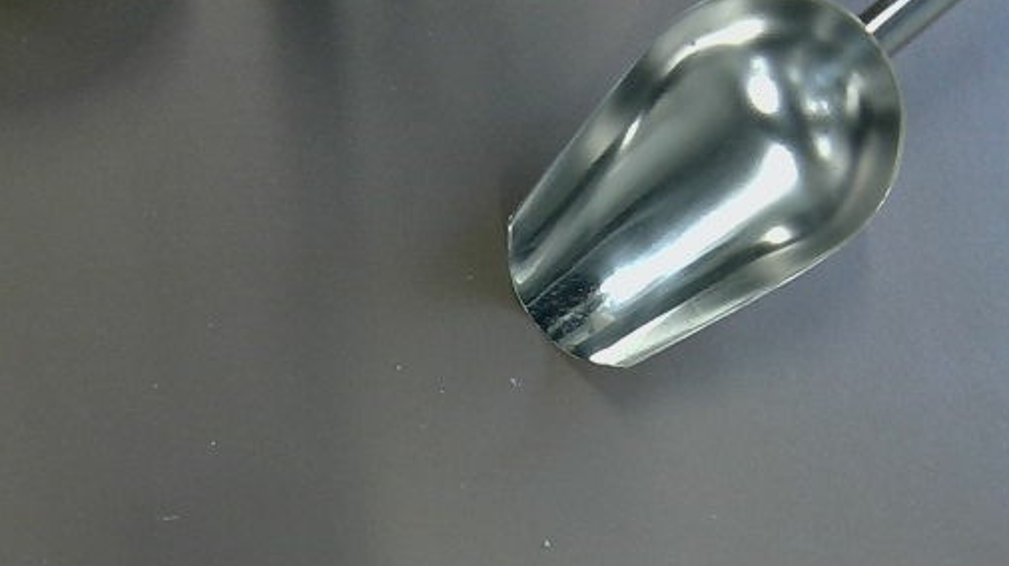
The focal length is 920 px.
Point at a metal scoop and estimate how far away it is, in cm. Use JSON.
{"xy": [706, 174], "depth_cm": 32.9}
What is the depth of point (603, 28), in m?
0.356
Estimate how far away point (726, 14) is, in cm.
32.1
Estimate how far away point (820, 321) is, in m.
0.357
